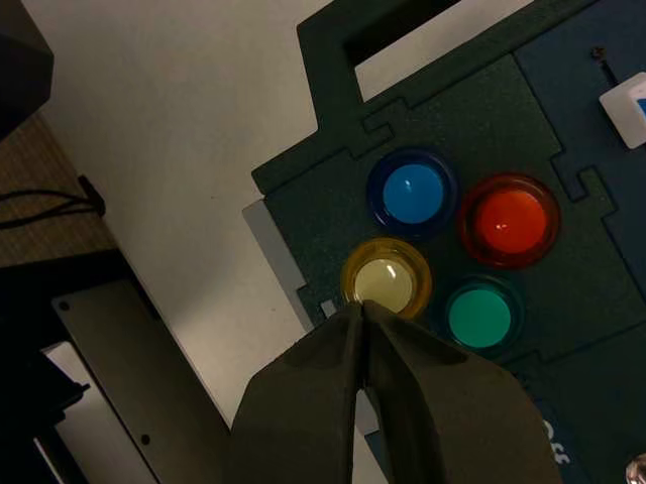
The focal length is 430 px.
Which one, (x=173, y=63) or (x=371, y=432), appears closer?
(x=371, y=432)

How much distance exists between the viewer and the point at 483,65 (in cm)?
14.0

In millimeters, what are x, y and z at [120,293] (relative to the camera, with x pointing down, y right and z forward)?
(56, -217, 464)

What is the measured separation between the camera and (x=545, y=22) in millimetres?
134

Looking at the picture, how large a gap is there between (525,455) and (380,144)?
109 mm

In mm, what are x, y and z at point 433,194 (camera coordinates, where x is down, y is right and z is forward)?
(-16, 37, 141)

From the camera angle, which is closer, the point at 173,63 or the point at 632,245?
the point at 632,245

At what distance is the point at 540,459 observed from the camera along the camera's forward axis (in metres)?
0.068

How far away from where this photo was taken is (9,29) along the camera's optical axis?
16.2 cm

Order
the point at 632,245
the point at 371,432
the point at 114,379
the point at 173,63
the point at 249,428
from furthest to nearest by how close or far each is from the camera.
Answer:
1. the point at 114,379
2. the point at 173,63
3. the point at 371,432
4. the point at 632,245
5. the point at 249,428

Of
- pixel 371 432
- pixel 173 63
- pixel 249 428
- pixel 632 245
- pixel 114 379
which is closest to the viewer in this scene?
pixel 249 428

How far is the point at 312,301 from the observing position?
0.163 metres

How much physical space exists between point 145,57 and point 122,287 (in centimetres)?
28.7

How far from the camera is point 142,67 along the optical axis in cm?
26.5

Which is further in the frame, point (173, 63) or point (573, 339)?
point (173, 63)

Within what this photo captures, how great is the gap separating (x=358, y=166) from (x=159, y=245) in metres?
0.169

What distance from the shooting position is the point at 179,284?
0.894 feet

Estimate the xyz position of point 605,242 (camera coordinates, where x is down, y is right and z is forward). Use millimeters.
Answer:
(0, 92, 137)

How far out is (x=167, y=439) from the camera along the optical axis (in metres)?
0.408

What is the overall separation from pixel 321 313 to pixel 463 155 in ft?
0.251

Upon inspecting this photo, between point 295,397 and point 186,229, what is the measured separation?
0.210m

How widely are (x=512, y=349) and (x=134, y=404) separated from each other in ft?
1.206

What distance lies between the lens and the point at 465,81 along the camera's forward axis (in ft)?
0.466
